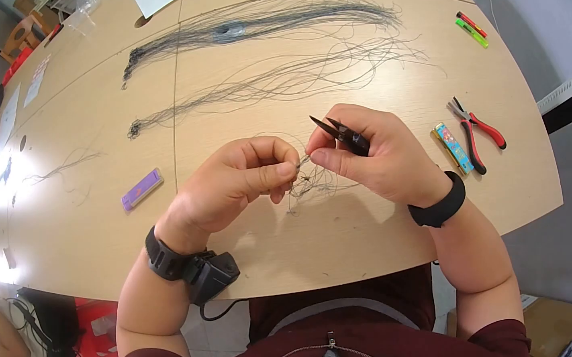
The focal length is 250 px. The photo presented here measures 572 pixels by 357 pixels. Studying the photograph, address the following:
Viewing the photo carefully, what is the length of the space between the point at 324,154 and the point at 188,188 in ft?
0.375

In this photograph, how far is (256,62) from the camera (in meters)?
0.338

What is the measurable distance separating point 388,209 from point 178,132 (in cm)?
30.0

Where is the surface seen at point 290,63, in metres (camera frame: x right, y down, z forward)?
(0.008, -0.169, 0.334)

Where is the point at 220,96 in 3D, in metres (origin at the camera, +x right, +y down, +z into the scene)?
(-0.092, -0.118, 0.329)

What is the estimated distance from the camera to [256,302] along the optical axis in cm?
47.0

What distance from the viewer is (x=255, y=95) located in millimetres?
327

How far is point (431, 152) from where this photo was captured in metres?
0.295

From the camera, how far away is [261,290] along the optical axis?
10.78 inches

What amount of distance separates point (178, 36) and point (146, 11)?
179mm

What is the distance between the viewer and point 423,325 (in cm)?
37.7

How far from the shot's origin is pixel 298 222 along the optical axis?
0.289 m

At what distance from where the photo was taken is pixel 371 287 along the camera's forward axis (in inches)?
15.01

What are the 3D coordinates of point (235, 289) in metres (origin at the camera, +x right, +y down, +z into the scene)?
(-0.060, 0.134, 0.274)

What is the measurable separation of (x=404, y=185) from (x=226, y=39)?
34.8cm

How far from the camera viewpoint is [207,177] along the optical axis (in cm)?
19.1

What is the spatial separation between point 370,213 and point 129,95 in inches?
16.58

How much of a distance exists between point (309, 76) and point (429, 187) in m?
0.228
